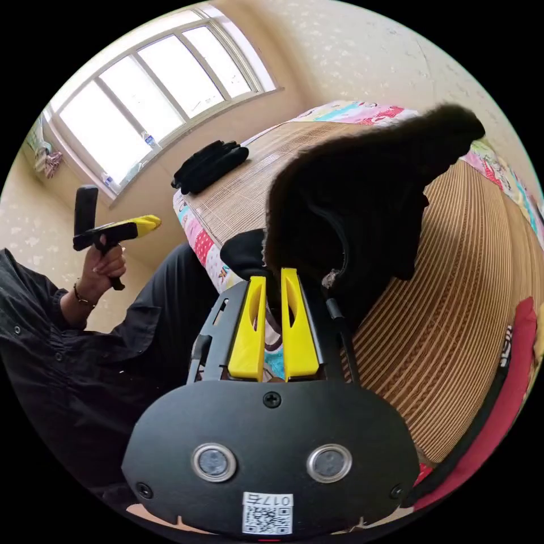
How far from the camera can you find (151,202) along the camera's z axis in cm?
99.3

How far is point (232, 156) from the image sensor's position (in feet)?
1.72

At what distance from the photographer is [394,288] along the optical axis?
17.8 cm

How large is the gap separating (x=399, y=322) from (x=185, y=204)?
0.78m

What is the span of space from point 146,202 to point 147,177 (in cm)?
20.8

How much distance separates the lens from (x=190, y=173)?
51.5 cm

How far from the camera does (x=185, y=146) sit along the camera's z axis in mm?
864

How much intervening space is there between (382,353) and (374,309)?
0.06 m

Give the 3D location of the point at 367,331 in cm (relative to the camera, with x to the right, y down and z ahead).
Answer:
(12.1, 6.8, 17.3)

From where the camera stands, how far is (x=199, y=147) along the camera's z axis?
92.5 centimetres

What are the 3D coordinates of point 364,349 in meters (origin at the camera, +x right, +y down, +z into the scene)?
(0.114, 0.089, 0.165)

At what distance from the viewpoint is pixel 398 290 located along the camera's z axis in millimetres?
175

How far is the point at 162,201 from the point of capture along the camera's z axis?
1.05 m

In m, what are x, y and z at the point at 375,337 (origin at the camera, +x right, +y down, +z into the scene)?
(0.130, 0.075, 0.166)

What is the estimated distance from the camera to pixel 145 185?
0.88 metres
